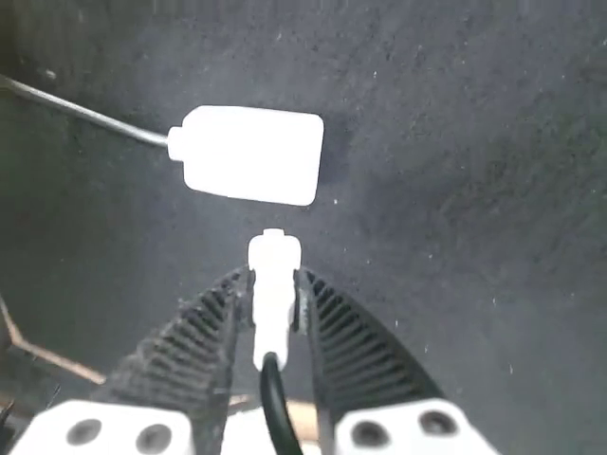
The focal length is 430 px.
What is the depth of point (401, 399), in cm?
8.2
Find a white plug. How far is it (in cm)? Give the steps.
Location: (275, 282)
Opposite edges: (253, 300), (295, 300)
Size in pixels = 295 − 253 = 42 px
Real size ≈ 1.2 cm
Distance = focal length × real size / size in pixels = 430 × 1.2 / 42 = 12.3 cm
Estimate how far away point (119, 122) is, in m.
0.164
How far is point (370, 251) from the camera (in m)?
0.185
